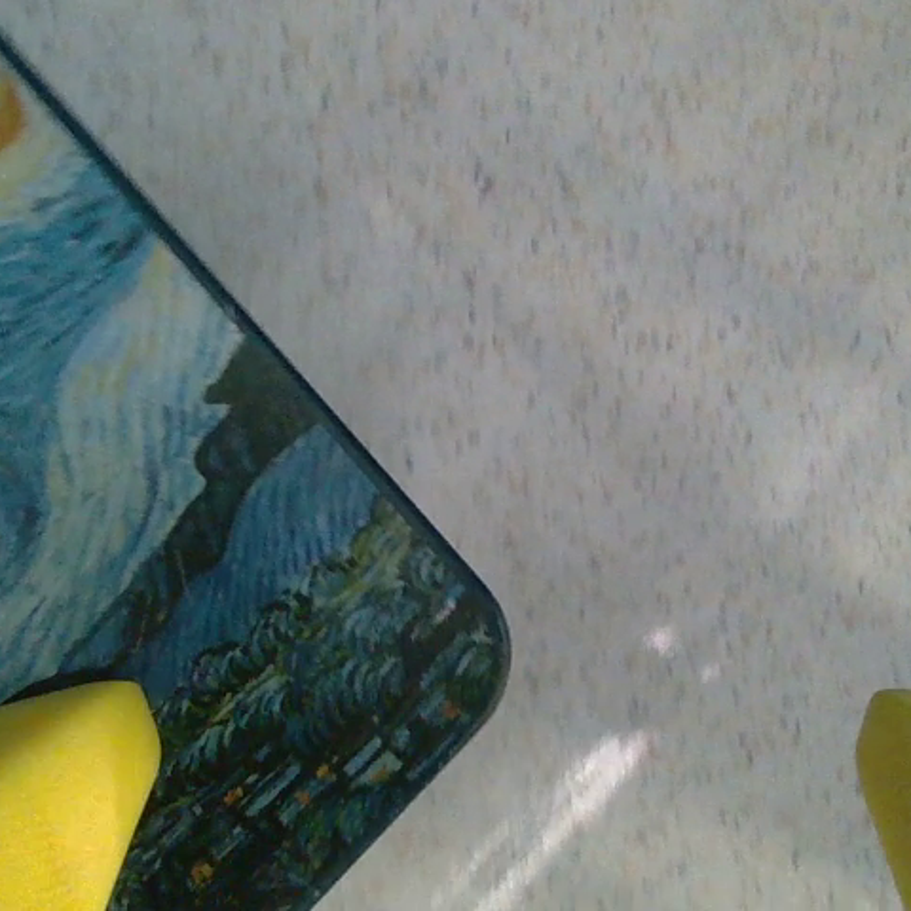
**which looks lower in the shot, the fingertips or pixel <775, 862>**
pixel <775, 862>

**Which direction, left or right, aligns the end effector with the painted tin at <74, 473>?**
left

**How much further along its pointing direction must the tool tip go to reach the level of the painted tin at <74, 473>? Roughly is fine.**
~13 mm

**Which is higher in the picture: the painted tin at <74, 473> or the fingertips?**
the painted tin at <74, 473>

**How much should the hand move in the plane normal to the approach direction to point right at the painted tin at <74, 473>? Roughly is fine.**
left by 54 mm, up by 28 mm

